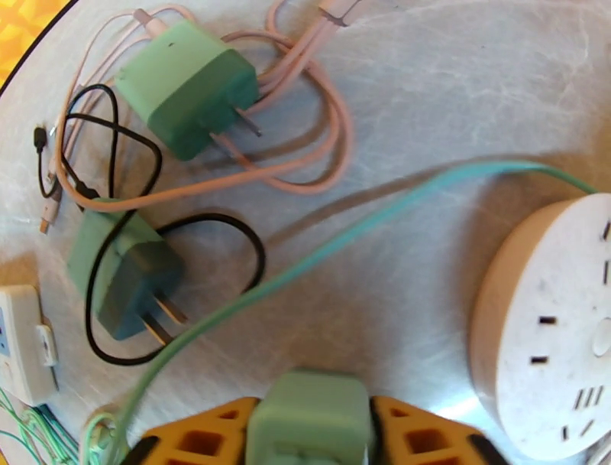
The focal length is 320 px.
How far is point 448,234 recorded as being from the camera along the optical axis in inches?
4.28

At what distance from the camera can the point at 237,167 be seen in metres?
0.124

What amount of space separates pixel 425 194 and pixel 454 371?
68mm

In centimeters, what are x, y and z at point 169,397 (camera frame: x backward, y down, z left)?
(-12.9, 7.2, 6.6)

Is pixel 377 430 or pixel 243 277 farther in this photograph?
pixel 243 277

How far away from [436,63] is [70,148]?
201 mm

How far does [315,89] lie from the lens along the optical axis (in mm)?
118

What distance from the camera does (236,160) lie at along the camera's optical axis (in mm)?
123

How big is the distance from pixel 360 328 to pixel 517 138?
9.9 centimetres

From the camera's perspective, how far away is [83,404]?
5.61 inches

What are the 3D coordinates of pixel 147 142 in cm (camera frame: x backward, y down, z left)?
(-12.7, -4.7, 7.3)

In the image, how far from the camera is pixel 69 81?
0.152 meters

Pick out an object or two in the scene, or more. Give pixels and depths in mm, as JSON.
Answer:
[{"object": "round white socket", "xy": [550, 330], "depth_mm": 73}, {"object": "pale green plug", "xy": [308, 421], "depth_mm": 52}]

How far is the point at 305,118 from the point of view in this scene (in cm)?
11.9

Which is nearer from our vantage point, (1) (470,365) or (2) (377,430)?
(2) (377,430)

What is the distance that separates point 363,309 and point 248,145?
0.252ft

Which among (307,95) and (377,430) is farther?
(307,95)

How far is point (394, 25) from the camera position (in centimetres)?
11.3
